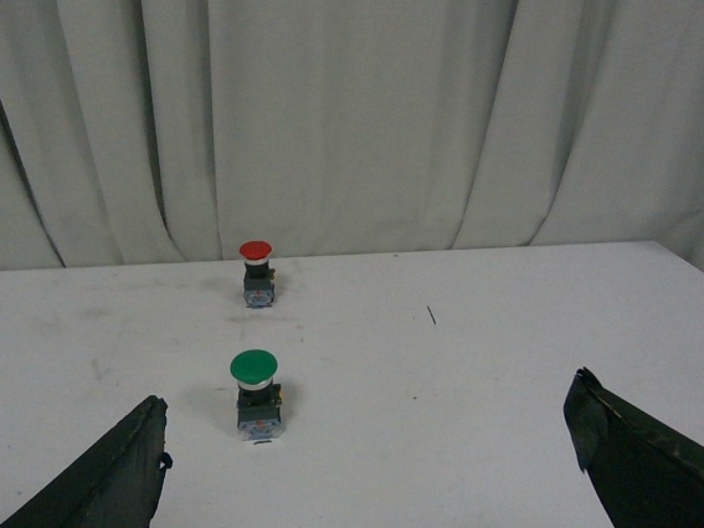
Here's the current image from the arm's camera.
Find the green-capped switch. Give the pixel, then the depth in centimeters.
Answer:
(255, 396), 41 cm
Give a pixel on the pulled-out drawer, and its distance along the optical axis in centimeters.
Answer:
I can't spot any pulled-out drawer.
